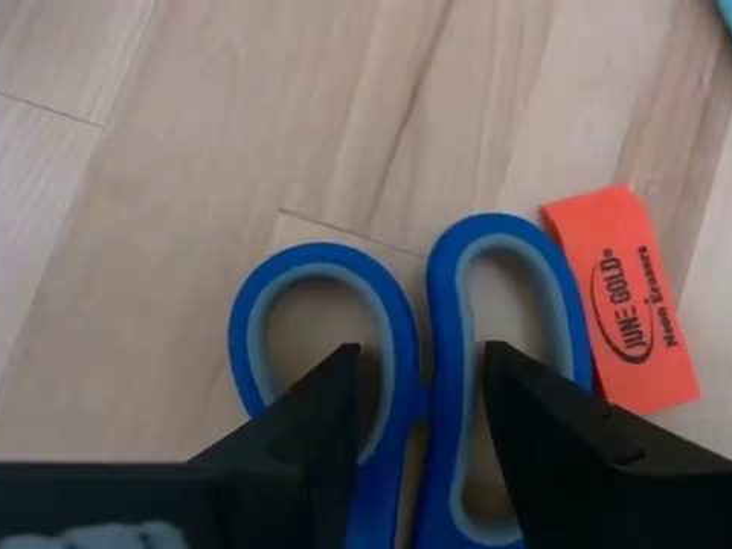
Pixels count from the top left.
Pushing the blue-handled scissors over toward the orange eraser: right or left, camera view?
Right

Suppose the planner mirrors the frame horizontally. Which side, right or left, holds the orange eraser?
Left

